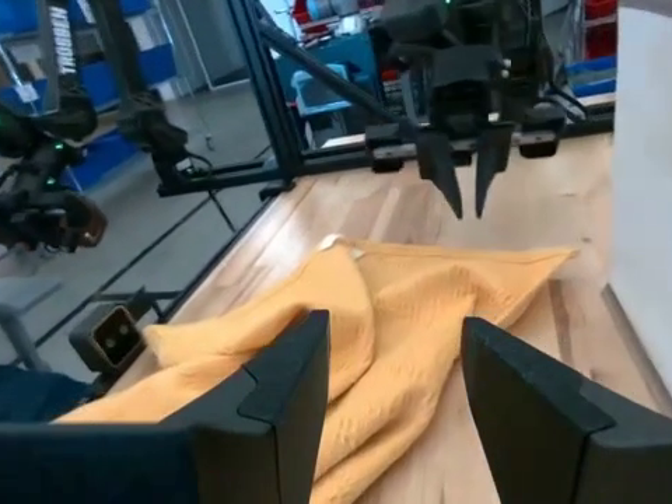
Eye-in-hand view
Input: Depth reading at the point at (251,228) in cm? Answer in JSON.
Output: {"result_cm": 61.9}
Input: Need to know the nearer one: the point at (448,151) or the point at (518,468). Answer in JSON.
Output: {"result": "point at (518,468)"}
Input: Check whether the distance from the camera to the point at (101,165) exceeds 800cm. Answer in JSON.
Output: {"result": false}
